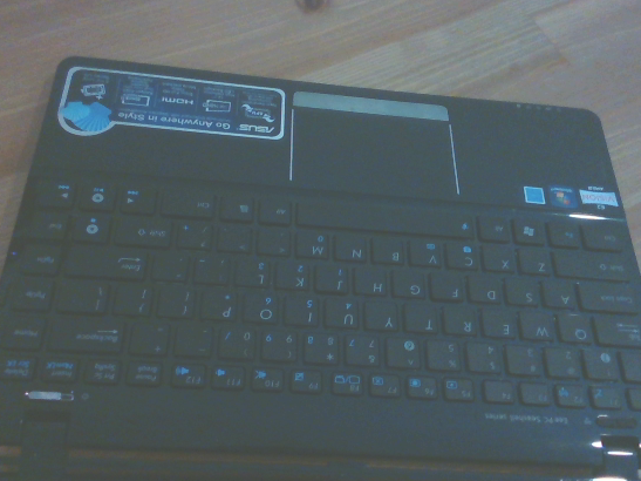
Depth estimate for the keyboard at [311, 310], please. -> 32.0cm.
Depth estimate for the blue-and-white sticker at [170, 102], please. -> 36.7cm.
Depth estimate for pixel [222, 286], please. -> 32.2cm.
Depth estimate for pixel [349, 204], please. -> 35.4cm.
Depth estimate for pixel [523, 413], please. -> 30.9cm.
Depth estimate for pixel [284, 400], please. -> 29.8cm.
